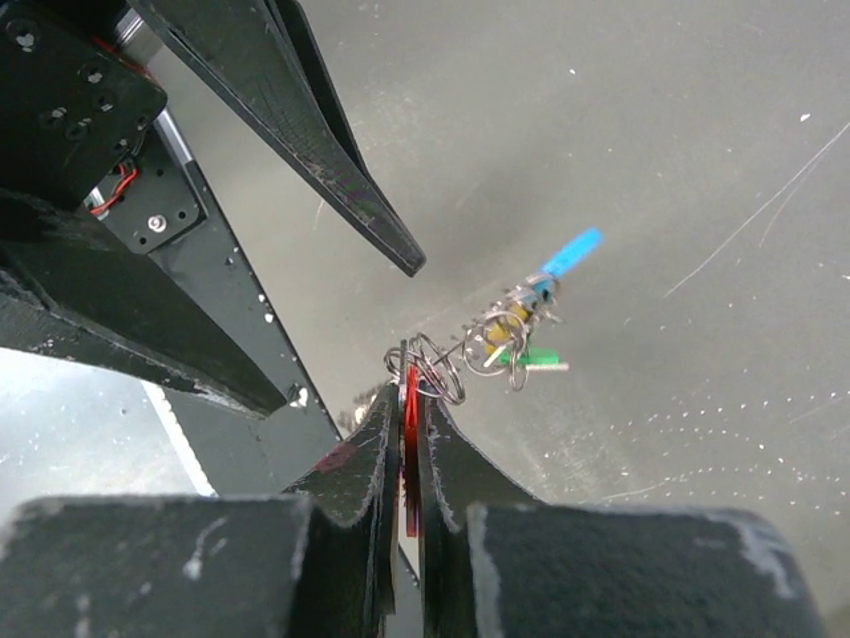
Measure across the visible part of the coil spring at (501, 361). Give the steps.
Real size ≈ 6.1 cm
Edges: (479, 317), (516, 390)
Size in the image = √((516 - 479)² + (390 - 317)²) = 82 px
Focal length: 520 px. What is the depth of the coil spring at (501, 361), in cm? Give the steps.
Depth = focal length × real size / size in the image = 520 × 6.1 / 82 = 38.7 cm
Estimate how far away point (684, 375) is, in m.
0.369
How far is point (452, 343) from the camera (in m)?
0.394
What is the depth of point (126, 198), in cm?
42.0
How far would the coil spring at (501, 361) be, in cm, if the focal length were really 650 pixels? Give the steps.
Depth = focal length × real size / size in the image = 650 × 6.1 / 82 = 48.4 cm
